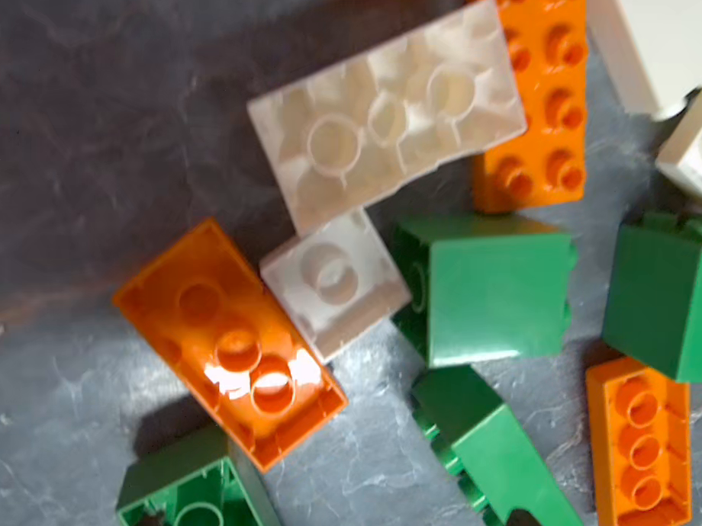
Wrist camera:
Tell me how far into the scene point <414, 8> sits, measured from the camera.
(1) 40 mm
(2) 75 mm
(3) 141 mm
3
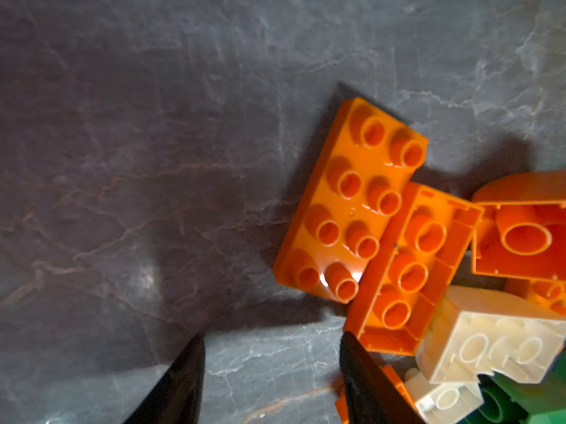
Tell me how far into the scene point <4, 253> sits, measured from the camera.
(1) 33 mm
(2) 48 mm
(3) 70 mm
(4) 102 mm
3
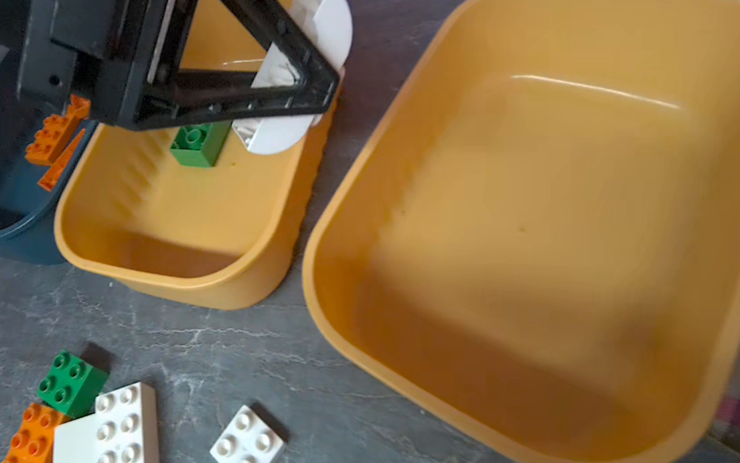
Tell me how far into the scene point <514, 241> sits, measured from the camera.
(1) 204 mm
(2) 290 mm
2
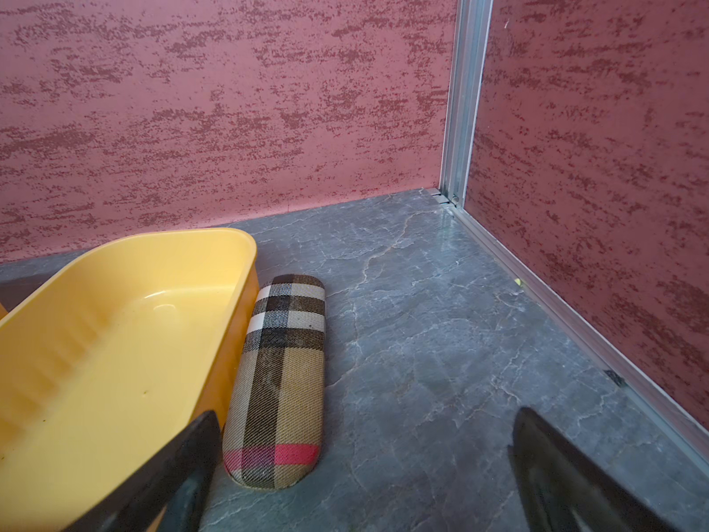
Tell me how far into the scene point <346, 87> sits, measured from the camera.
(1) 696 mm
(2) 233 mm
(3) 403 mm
3
